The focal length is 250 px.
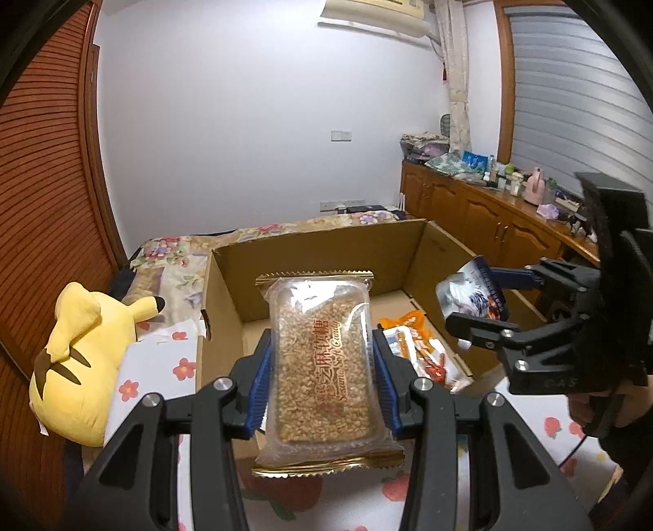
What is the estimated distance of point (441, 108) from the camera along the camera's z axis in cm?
180.2

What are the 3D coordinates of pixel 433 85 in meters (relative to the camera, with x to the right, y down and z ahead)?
(0.992, -1.685, 1.659)

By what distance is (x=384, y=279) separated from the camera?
1.253ft

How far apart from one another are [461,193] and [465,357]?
1.527 m

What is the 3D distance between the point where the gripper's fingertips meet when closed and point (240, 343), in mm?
201

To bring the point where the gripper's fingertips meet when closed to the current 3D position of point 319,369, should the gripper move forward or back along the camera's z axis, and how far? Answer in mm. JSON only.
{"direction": "back", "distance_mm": 30}

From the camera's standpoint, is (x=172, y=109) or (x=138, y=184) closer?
(x=172, y=109)

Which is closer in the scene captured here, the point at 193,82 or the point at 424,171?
the point at 193,82

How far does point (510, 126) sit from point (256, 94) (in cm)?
187.1

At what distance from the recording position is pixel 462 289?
169mm

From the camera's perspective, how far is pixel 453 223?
1.592 m

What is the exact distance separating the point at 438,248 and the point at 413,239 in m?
0.045

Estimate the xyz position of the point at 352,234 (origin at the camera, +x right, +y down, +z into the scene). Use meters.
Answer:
(0.036, -0.048, 0.324)

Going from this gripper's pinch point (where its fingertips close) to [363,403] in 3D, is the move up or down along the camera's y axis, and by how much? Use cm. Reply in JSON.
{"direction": "down", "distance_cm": 2.1}

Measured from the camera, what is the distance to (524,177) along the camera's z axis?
46.61 inches

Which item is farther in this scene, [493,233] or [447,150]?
[447,150]

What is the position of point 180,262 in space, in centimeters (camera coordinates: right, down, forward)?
(-63.1, -3.9, 96.8)

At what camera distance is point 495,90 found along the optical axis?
117.0 centimetres

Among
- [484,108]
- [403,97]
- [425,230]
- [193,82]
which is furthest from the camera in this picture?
[403,97]

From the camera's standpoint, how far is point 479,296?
168 millimetres

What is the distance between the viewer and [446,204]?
161.9cm

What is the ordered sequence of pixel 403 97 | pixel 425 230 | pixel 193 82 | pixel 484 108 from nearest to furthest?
pixel 425 230 < pixel 193 82 < pixel 484 108 < pixel 403 97

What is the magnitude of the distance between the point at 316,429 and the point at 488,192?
1641mm

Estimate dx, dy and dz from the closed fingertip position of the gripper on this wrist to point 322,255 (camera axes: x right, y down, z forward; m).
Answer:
(-0.003, -0.056, 0.195)

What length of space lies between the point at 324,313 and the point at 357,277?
0.031 m

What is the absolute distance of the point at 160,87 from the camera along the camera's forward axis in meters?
1.134

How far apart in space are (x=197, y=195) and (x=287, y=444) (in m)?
1.998
